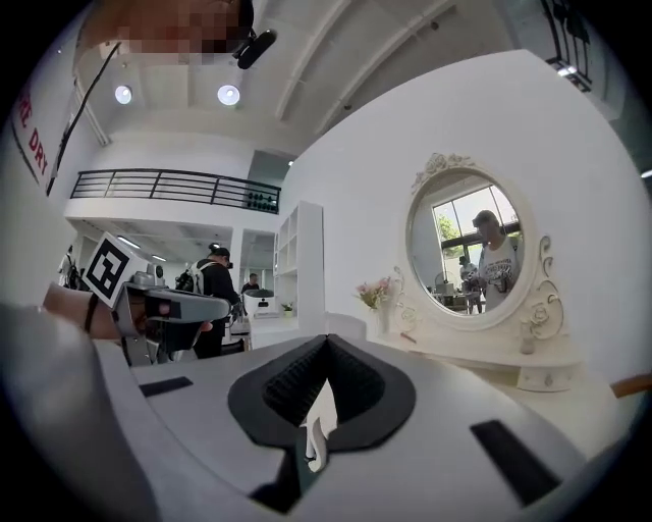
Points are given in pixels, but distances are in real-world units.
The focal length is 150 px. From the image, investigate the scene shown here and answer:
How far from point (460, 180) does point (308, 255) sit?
1168mm

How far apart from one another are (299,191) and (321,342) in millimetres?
2485

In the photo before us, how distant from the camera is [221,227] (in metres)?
2.937

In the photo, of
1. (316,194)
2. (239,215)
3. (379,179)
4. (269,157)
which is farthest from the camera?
(269,157)

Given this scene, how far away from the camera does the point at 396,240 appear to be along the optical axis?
720 millimetres

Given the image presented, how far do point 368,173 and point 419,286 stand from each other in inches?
30.63

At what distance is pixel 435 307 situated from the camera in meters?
0.521

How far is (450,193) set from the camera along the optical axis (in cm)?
51.6

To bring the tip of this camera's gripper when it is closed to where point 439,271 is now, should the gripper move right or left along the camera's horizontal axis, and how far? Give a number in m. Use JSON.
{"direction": "right", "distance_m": 0.469}

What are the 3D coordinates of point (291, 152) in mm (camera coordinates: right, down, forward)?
(-1135, -3378, 4223)

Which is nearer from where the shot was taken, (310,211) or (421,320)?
(421,320)

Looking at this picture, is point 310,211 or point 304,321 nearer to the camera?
point 304,321

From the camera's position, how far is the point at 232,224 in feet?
9.849

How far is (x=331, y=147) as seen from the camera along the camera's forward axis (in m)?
1.470

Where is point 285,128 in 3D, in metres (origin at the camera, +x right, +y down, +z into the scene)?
(-1.397, -4.333, 4.115)

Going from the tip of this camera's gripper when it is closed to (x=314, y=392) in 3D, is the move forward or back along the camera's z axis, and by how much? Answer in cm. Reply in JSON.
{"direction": "back", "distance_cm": 2.2}

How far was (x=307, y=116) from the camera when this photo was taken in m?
3.771

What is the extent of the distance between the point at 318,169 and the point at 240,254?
7.704 ft

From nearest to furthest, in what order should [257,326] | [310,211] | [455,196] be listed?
[455,196]
[257,326]
[310,211]

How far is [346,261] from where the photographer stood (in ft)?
3.568

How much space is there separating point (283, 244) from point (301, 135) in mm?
4788

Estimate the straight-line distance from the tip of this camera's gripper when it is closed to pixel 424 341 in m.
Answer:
0.661

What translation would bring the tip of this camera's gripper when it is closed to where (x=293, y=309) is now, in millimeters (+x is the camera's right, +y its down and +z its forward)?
(-389, 533, 1619)

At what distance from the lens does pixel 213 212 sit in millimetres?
2857

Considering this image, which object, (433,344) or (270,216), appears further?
(270,216)

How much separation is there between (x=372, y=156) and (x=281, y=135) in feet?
16.189

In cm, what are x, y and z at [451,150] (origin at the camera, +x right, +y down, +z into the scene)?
(52.1, -45.8, 45.9)
